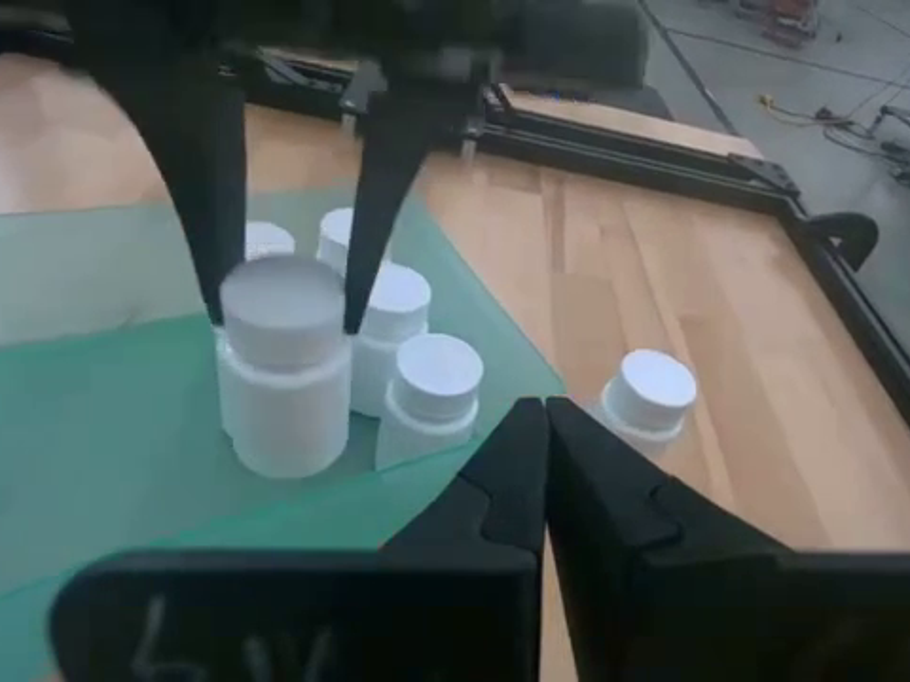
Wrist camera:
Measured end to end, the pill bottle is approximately 7.5 cm.
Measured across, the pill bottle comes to 4.0 cm.
